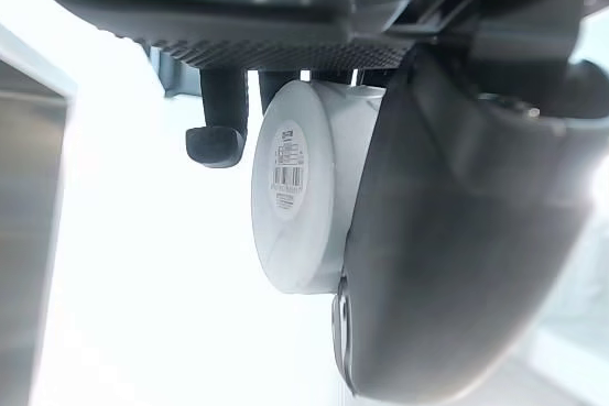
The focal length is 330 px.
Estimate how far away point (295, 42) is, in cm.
6.1
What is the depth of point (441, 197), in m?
0.052
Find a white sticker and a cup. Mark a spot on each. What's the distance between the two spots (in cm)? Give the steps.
White sticker: pixel (291, 172), depth ≈ 9.0 cm
Cup: pixel (297, 243), depth ≈ 8.6 cm
Gap across the image ≈ 1.9 cm
Depth gap = 9.0 - 8.6 = 0.4 cm
Straight-line distance = sqrt(gap across the image^2 + depth gap^2) = sqrt(1.9^2 + 0.4^2) = 1.9 cm
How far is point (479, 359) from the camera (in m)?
0.065
